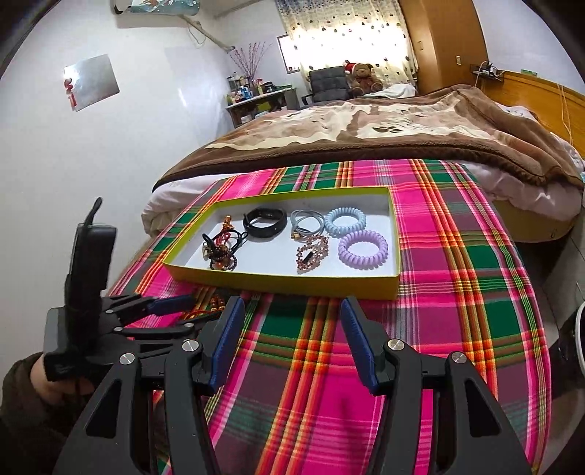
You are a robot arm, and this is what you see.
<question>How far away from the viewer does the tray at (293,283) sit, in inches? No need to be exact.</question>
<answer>Roughly 8 in</answer>
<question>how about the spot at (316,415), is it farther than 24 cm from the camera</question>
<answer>No</answer>
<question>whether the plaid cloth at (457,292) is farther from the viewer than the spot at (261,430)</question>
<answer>Yes</answer>
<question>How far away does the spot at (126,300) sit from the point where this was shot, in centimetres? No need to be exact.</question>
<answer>Roughly 19 cm</answer>
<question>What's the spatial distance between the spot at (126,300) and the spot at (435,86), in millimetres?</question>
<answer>Roughly 2322 mm</answer>
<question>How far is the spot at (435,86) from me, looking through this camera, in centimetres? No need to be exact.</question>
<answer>Roughly 128 cm</answer>
